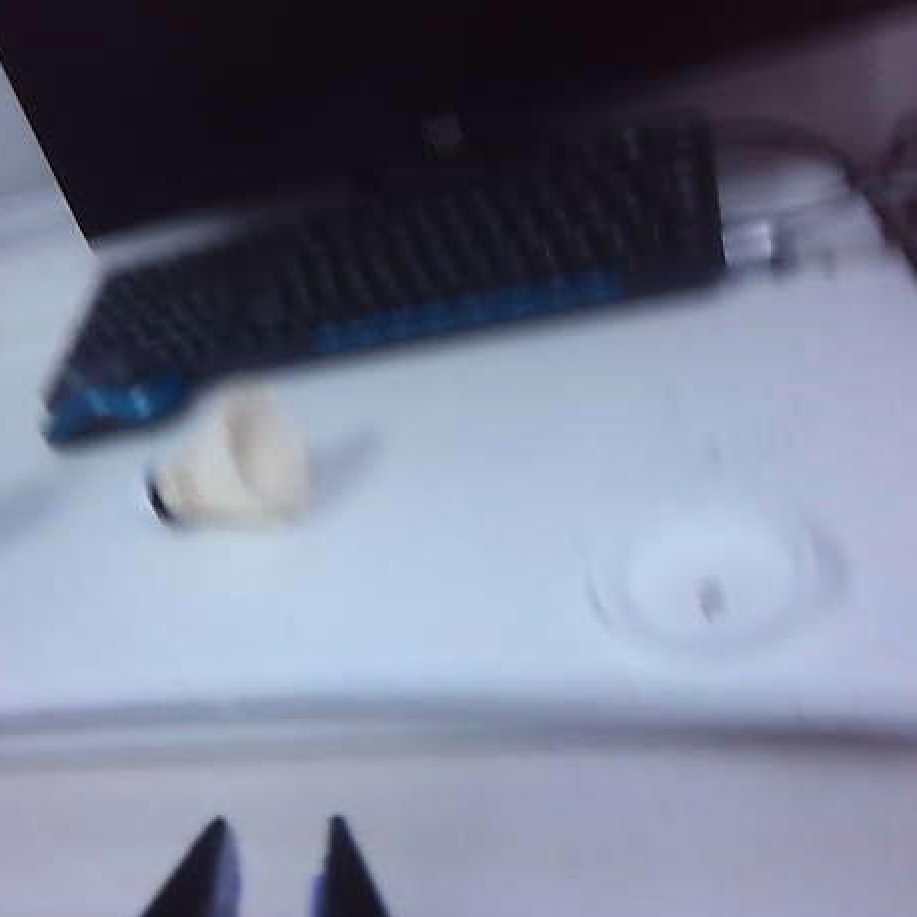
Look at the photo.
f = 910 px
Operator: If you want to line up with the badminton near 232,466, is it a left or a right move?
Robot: Pretty sure it's left.
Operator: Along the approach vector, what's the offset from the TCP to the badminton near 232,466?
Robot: The badminton near 232,466 is 28.2 cm ahead.
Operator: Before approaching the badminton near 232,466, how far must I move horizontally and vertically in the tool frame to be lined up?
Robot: Move the gripper 5.7 cm left and 12.4 cm down.
